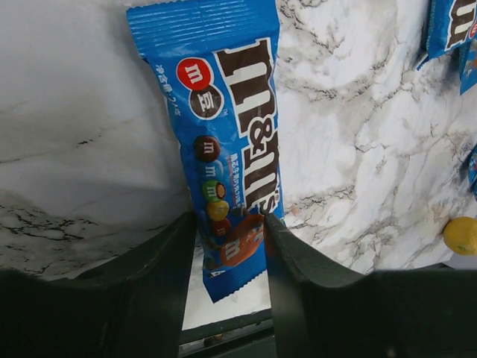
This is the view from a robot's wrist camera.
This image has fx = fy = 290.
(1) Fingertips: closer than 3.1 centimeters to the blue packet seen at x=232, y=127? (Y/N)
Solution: N
